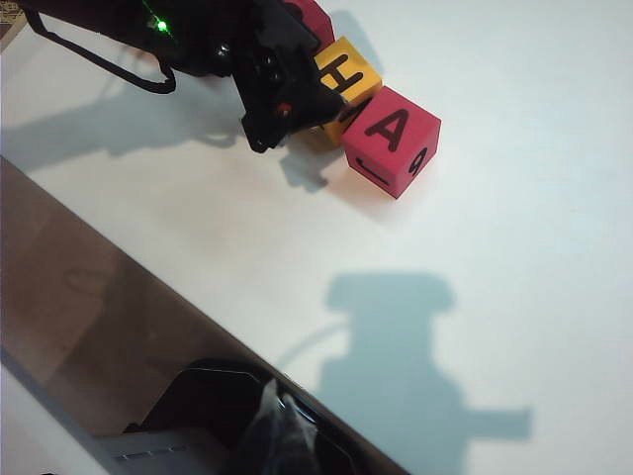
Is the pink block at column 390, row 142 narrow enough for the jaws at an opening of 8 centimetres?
Yes
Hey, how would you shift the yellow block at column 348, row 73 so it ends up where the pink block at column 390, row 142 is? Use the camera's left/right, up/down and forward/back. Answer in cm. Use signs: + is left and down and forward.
[-2.8, +5.5, -2.1]
